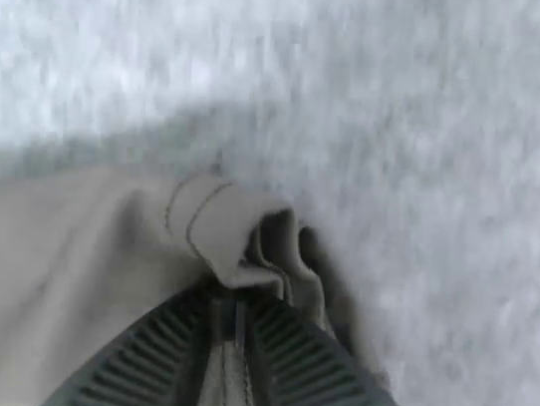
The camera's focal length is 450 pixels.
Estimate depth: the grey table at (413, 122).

11.9 centimeters

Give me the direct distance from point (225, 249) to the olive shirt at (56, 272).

4.7 centimeters

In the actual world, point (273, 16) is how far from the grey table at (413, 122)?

4.5 centimeters

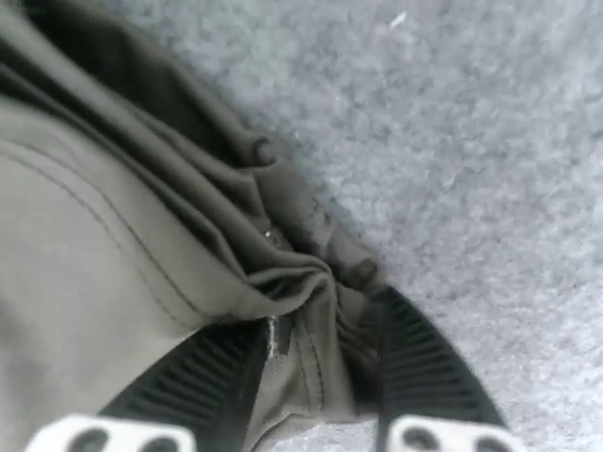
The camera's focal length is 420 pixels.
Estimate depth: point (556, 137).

9.8 centimeters

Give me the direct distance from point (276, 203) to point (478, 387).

5.9 centimeters

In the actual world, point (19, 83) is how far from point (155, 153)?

2.9 centimeters

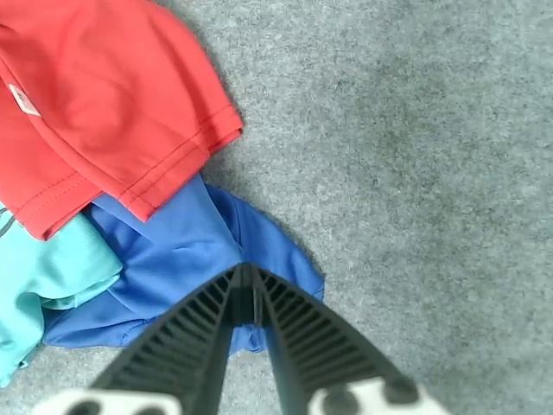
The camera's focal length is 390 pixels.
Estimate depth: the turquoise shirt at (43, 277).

22.4 centimeters

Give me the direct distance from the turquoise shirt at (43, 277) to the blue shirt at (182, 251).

7.9 centimeters

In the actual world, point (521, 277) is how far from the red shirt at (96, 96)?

29.1 centimeters

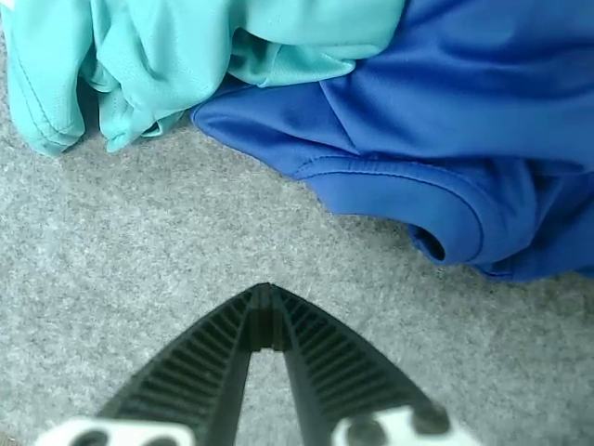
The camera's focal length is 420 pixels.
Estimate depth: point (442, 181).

15.2 centimeters

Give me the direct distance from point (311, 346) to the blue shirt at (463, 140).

10.0 centimeters

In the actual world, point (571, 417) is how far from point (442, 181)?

12.9 centimeters

